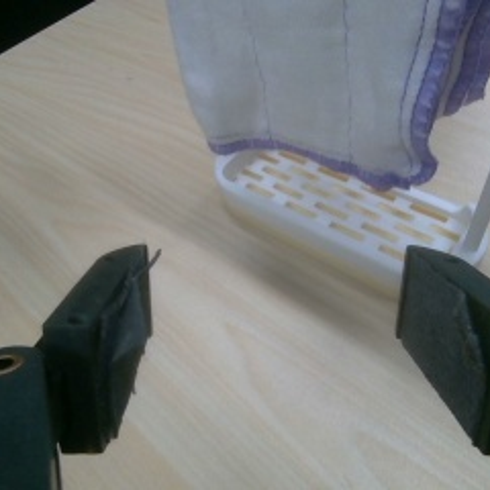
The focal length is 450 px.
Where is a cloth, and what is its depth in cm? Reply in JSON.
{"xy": [323, 78], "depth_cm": 16.7}
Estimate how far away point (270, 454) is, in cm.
20.1
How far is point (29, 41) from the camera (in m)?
0.506
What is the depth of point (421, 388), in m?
0.207
